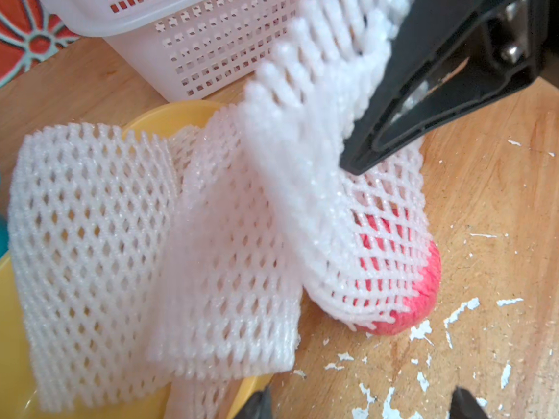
distance camera to point (52, 113): 44 centimetres.
farthest of point (408, 244) and point (448, 380): Point (448, 380).
the apple at (409, 311) z distance from camera: 16 centimetres.
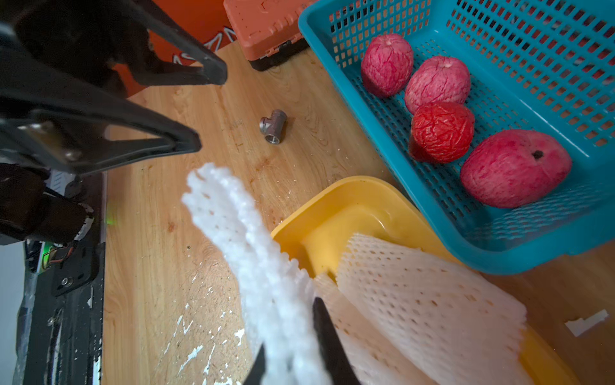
distance camera to point (165, 363): 26 centimetres.
farthest of point (153, 293) and point (250, 67): Point (250, 67).
point (66, 358) z distance from camera: 29 centimetres.
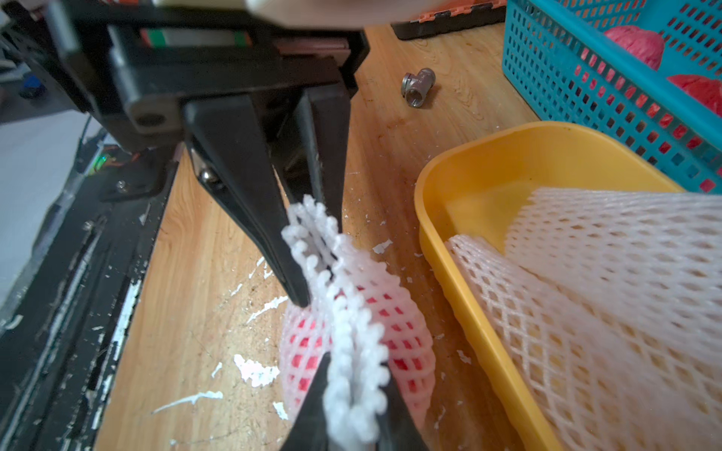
distance camera to the small grey metal pipe fitting at (417, 87): 32 centimetres.
farthest of point (96, 37) and point (172, 202): Point (172, 202).
point (171, 183) z distance from camera: 31 centimetres.
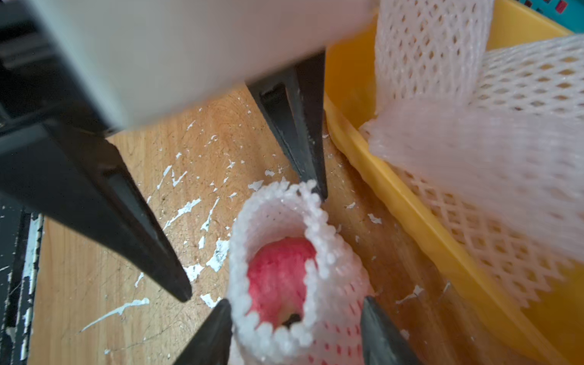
distance camera to the yellow tray at (415, 219): 15 centimetres.
farthest of point (538, 84) and point (325, 289): Point (538, 84).
point (500, 245) z distance from camera: 14 centimetres.
